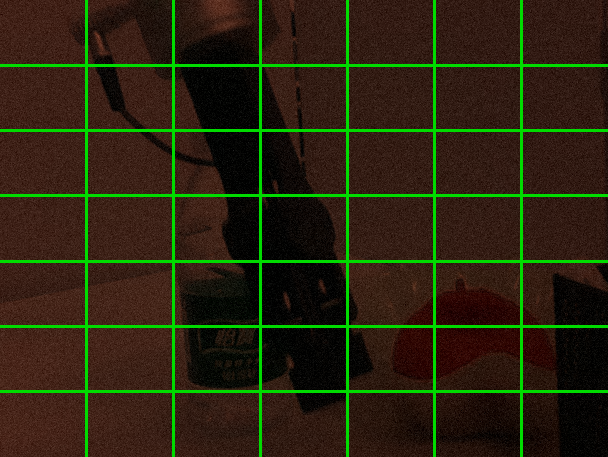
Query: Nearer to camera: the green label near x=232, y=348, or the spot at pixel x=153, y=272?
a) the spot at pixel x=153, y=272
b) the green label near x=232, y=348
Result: b
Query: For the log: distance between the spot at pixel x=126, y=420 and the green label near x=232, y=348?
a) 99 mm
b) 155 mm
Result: a
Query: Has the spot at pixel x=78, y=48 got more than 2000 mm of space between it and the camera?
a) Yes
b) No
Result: b
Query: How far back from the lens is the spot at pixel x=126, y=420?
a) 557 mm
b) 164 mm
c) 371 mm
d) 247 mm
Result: a
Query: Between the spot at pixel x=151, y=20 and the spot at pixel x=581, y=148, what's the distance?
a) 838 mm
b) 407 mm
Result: b
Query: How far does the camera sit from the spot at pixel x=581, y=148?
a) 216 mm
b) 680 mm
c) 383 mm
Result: b
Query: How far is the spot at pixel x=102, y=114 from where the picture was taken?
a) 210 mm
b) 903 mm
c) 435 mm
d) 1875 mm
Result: b
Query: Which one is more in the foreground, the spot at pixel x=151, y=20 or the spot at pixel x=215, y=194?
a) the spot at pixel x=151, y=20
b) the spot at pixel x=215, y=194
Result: a
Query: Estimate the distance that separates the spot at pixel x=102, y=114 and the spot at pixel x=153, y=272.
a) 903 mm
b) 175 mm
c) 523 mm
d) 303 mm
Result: b
